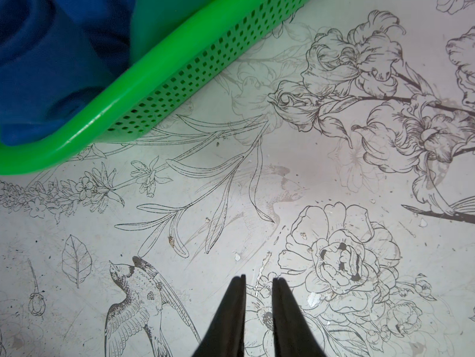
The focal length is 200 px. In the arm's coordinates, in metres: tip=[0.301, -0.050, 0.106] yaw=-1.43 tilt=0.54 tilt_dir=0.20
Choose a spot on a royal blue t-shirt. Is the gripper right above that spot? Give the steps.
Royal blue t-shirt: pixel (39, 62)
Going straight down, the gripper lands at: (263, 238)
Gap right in the picture ≈ -0.083 m
Gap up in the picture ≈ 0.090 m
Picture right, in the arm's axes = (cos(yaw), sin(yaw)) = (cos(-1.43), sin(-1.43)) = (0.140, -0.990)
Picture up, in the arm's axes = (-sin(yaw), cos(yaw)) = (0.990, 0.140)
Move = gap right × picture right + gap up × picture up = -0.083 × (0.140, -0.990) + 0.090 × (0.990, 0.140) = (0.077, 0.095) m
Target = tip + move = (0.301, -0.050) + (0.077, 0.095) = (0.378, 0.045) m
Distance to move = √(0.077² + 0.095²) = 0.122 m
Lined up (within 0.02 m)? 0.122 ≥ 0.02, so no
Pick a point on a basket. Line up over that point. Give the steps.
Basket: pixel (107, 124)
Going straight down, the gripper lands at: (263, 238)
Gap right in the picture ≈ -0.087 m
Gap up in the picture ≈ 0.079 m
Picture right, in the arm's axes = (cos(yaw), sin(yaw)) = (cos(-1.43), sin(-1.43)) = (0.140, -0.990)
Picture up, in the arm's axes = (-sin(yaw), cos(yaw)) = (0.990, 0.140)
Move = gap right × picture right + gap up × picture up = -0.087 × (0.140, -0.990) + 0.079 × (0.990, 0.140) = (0.066, 0.097) m
Target = tip + move = (0.301, -0.050) + (0.066, 0.097) = (0.367, 0.047) m
Distance to move = √(0.066² + 0.097²) = 0.117 m
Lined up to begin with (within 0.02 m)? 0.117 ≥ 0.02, so no
